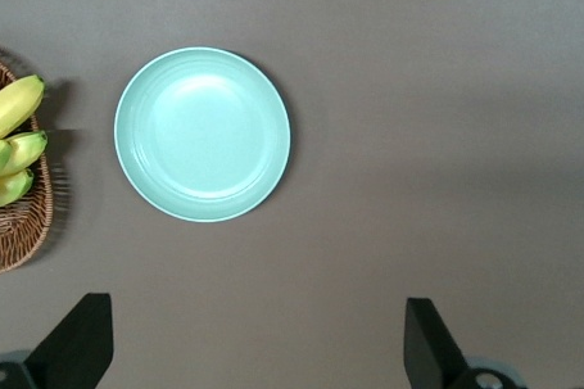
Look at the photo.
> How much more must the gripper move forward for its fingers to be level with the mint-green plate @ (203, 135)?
418 mm
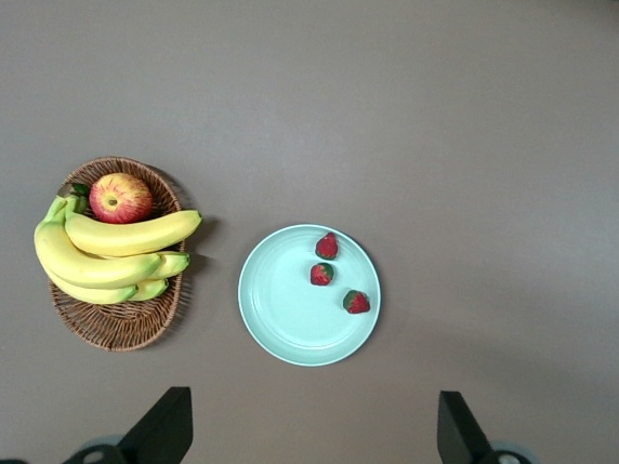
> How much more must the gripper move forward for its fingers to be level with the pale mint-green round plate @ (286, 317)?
440 mm
